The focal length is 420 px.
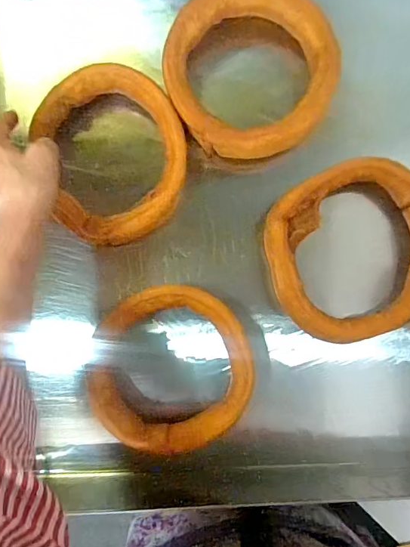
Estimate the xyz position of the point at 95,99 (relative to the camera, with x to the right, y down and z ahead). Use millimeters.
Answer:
(-118, -183, 474)

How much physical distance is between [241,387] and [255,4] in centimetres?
38.5

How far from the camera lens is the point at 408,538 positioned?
522 millimetres

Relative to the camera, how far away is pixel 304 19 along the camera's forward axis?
46.4 cm

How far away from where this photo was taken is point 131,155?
505mm

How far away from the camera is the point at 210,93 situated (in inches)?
20.11

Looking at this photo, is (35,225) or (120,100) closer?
(35,225)

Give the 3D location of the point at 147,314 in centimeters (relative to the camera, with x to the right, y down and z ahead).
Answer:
(-6.1, 4.5, 44.0)

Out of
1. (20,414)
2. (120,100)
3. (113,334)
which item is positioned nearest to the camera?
(20,414)

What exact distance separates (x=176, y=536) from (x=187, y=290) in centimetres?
26.7

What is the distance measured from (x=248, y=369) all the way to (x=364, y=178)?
0.761 ft

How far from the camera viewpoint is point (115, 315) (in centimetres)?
43.9

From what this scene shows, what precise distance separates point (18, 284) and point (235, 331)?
21.4cm

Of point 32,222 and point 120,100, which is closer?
point 32,222

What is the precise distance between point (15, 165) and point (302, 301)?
11.36 inches

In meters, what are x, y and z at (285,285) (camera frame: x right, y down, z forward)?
(0.081, 0.014, 0.438)

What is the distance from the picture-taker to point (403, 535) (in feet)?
1.72

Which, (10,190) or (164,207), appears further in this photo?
(164,207)

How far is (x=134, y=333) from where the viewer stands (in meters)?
0.45

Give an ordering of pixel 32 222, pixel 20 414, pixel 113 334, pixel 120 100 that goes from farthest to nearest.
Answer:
pixel 120 100 > pixel 113 334 > pixel 32 222 > pixel 20 414

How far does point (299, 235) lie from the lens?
0.45 m

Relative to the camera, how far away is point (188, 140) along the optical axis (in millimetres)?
479

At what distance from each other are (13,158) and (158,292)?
6.90 inches
